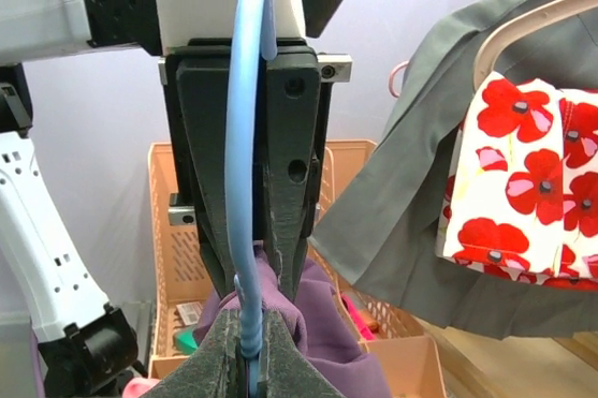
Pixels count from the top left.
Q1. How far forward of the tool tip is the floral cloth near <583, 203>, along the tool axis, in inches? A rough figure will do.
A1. It's 9 inches.

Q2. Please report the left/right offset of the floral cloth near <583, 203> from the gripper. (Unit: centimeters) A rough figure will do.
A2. Looks like 29 centimeters right.

